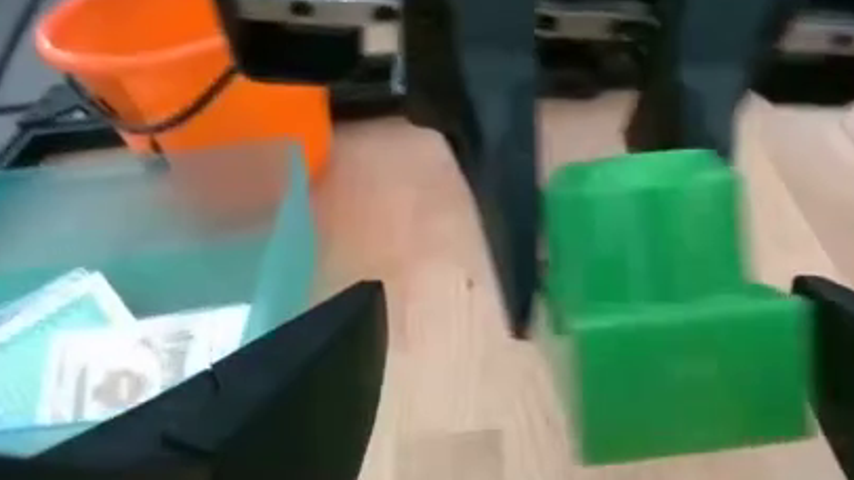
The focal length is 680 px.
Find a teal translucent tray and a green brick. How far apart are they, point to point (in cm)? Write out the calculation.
Teal translucent tray: pixel (190, 224), depth ≈ 41.8 cm
Green brick: pixel (676, 342), depth ≈ 8.7 cm
Difference in the image plane ≈ 22.3 cm
Depth difference = 41.8 - 8.7 = 33.1 cm
Total distance = sqrt(difference in the image plane^2 + depth difference^2) = sqrt(22.3^2 + 33.1^2) = 39.9 cm
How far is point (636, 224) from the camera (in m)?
0.093
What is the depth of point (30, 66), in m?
2.658
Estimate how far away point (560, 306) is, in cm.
9.4
